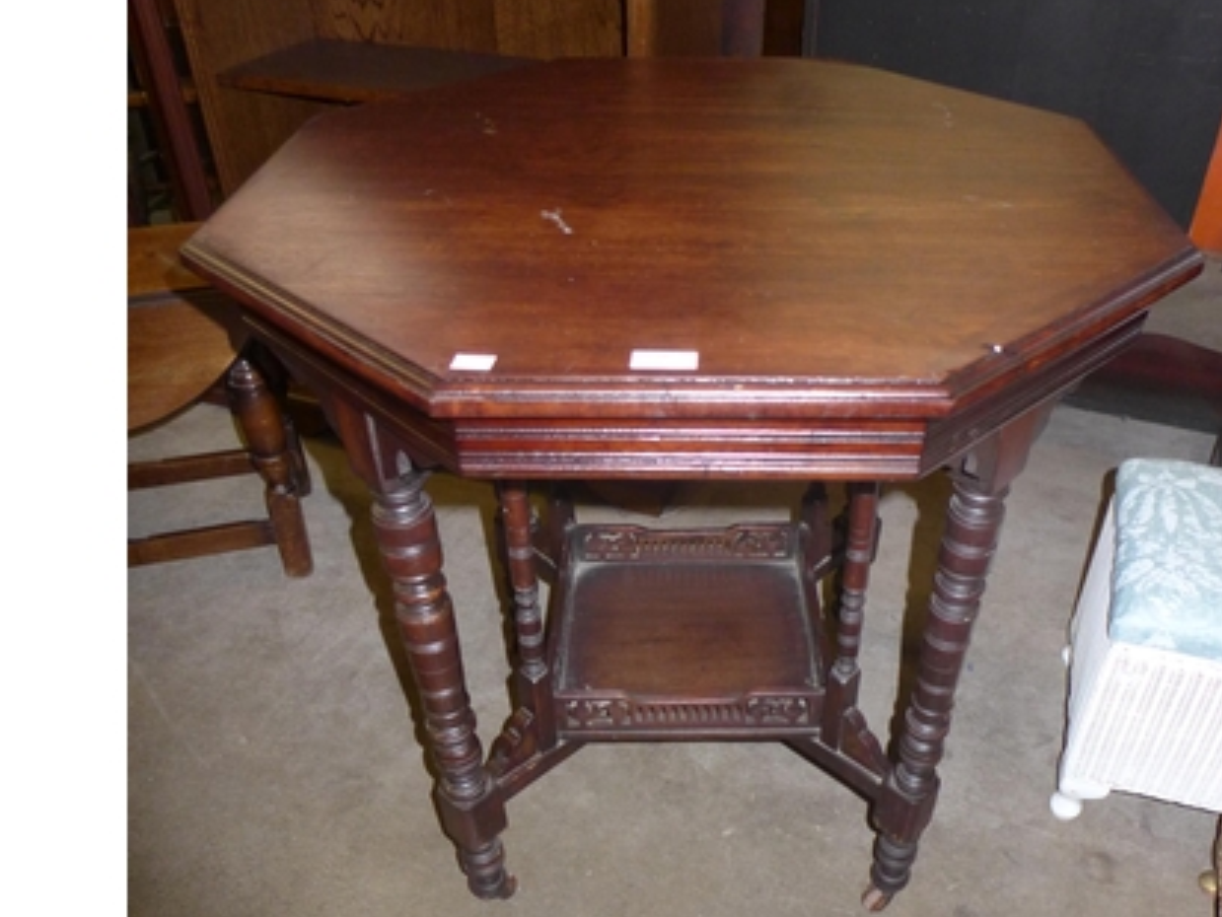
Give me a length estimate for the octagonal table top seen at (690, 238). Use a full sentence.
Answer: The longest visible dimension of the octagonal table top seen at (690, 238) is 0.87 m.
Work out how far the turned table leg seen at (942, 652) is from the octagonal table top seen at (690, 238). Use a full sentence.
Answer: The octagonal table top seen at (690, 238) lies at a distance from the turned table leg seen at (942, 652) of about 0.46 m.
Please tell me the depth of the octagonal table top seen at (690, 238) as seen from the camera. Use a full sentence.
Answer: The octagonal table top seen at (690, 238) lies at roughly 1.25 m from the camera.
